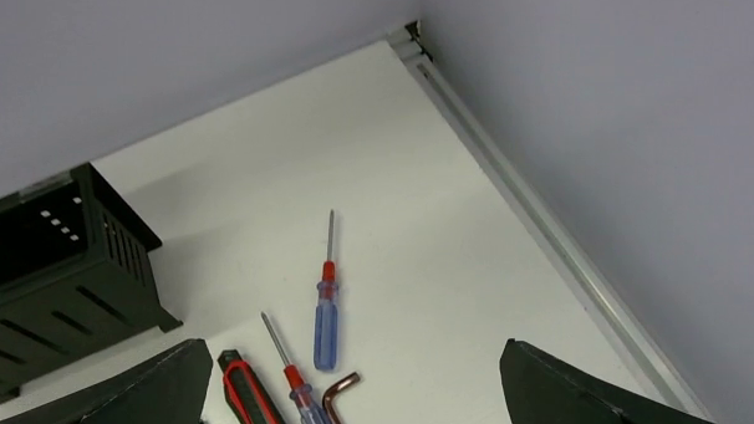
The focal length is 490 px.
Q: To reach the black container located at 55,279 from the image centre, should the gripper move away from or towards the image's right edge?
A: Away from.
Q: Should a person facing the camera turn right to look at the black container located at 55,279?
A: Yes.
